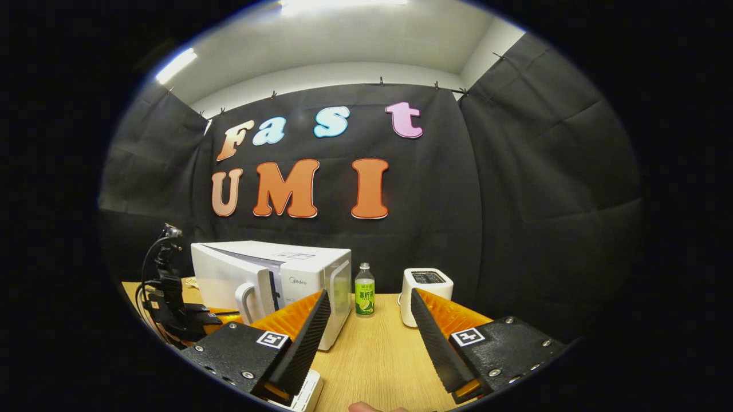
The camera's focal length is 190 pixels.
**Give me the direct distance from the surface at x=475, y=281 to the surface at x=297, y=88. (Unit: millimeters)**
About 1619 mm, straight-line.

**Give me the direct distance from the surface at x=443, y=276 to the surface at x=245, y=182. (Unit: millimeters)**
About 991 mm, straight-line.

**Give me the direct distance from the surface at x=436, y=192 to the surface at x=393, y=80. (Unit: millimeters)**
About 858 mm, straight-line.

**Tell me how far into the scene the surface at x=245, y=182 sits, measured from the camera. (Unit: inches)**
Looks like 31 in.

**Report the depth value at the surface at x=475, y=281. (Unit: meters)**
It's 0.66 m away.

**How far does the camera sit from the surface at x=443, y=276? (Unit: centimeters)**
The camera is 48 cm from the surface at x=443, y=276.

